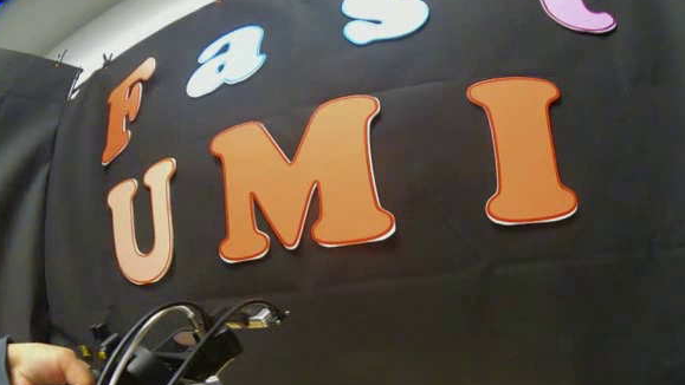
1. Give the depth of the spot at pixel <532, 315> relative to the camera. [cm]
About 53.5 centimetres.
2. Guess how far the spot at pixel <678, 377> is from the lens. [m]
About 0.398 metres.
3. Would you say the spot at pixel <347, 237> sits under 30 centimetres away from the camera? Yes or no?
No.
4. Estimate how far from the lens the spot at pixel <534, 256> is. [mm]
About 553 millimetres.
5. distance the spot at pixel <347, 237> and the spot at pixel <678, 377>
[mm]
About 693 millimetres.
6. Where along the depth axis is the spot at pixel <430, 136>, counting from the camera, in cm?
About 65.0 centimetres.
